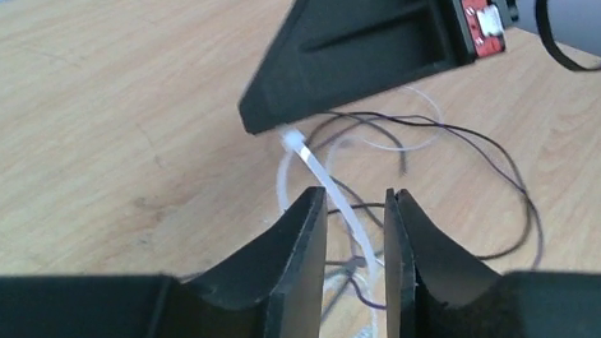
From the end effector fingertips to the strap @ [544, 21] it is 4.7 inches.
